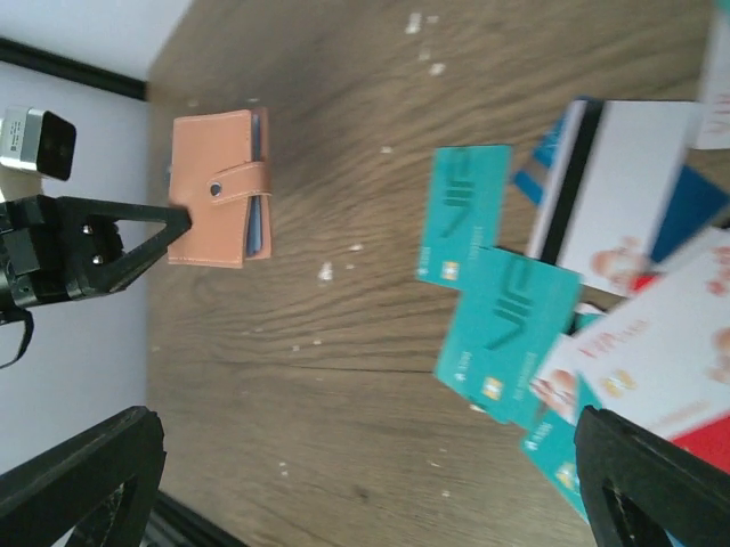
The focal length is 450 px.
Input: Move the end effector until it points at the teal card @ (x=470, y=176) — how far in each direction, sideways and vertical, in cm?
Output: 6.0 cm to the right and 1.2 cm up
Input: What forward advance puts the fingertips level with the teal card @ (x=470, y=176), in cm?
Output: about 19.4 cm
